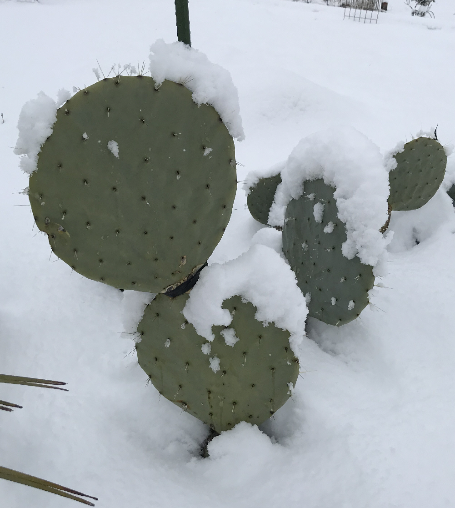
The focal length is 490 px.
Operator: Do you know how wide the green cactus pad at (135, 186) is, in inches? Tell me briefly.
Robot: Just about 11 inches.
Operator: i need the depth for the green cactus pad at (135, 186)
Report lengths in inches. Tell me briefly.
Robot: Roughly 25 inches.
